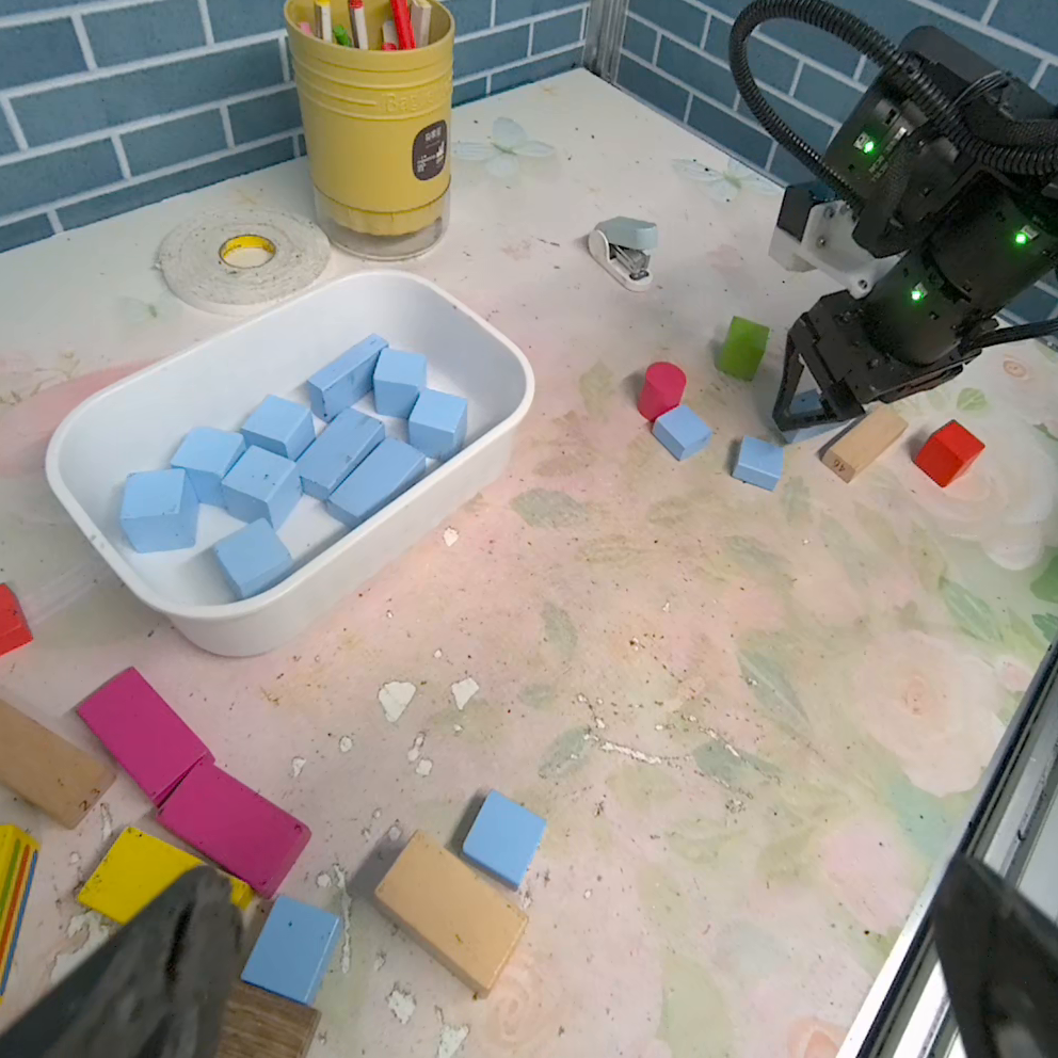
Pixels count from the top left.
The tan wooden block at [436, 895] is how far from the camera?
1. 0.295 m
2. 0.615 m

1

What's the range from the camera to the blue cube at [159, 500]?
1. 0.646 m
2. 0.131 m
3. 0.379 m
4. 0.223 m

3

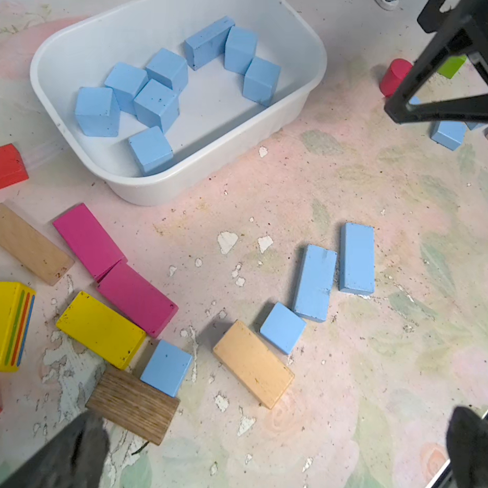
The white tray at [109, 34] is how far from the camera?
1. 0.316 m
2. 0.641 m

1

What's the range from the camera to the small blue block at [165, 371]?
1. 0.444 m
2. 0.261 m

2

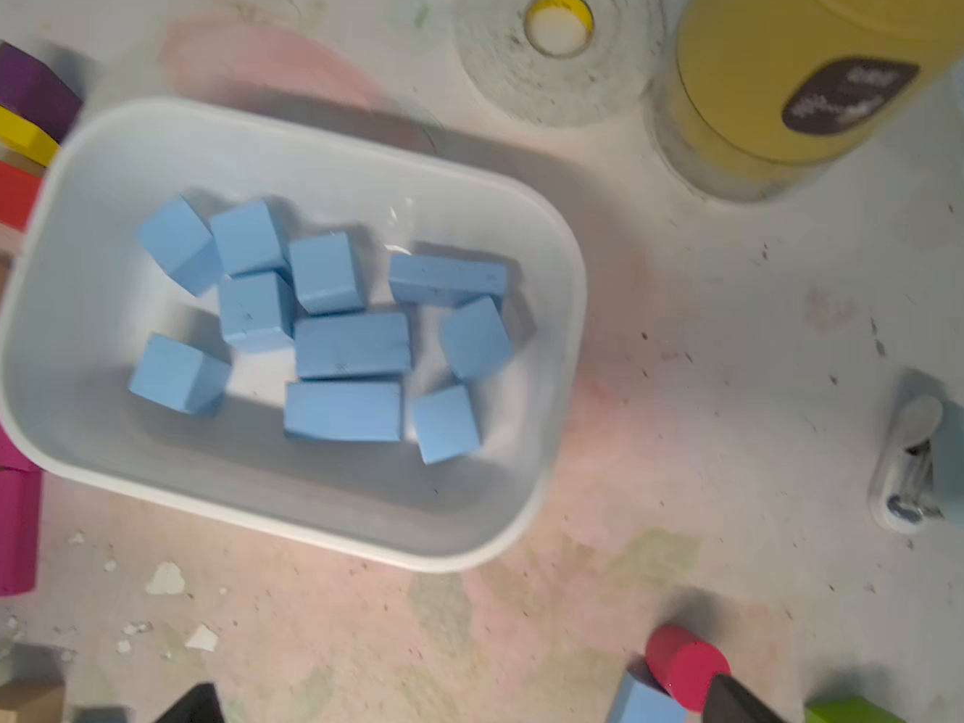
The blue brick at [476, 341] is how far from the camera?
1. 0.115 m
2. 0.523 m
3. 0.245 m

3

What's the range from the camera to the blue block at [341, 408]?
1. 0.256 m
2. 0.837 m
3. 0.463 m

1

